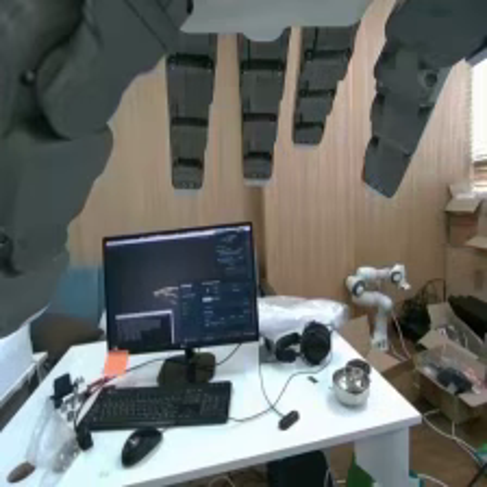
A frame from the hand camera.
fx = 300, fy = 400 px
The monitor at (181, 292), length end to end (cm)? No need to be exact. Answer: About 53 cm.
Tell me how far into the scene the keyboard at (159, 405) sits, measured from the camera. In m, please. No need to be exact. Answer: About 0.91 m.
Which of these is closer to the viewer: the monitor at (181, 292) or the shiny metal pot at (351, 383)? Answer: The shiny metal pot.
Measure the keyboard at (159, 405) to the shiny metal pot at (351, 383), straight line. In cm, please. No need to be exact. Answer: About 58 cm.
